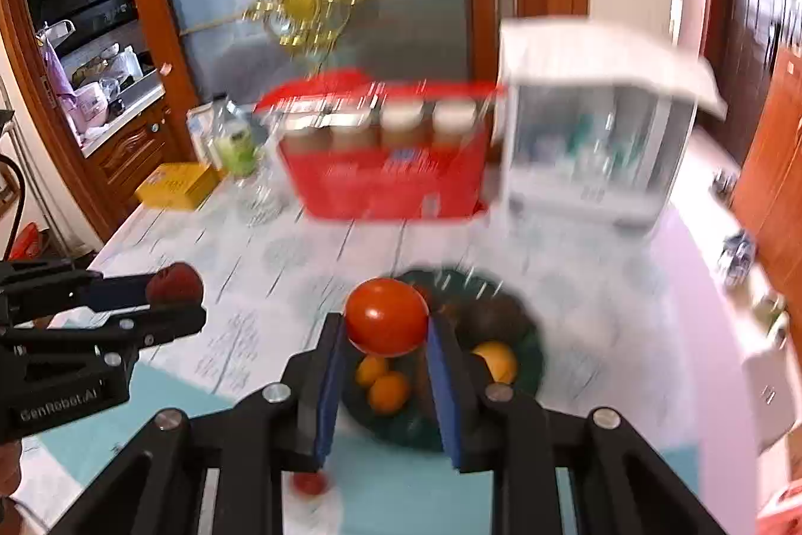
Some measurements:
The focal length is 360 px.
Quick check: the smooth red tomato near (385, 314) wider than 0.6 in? yes
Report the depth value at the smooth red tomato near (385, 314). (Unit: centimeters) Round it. 12 cm
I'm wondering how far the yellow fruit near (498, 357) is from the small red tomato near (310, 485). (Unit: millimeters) 223 mm
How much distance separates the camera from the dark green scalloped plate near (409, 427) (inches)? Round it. 13 in
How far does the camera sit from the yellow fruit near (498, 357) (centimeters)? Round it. 33 cm
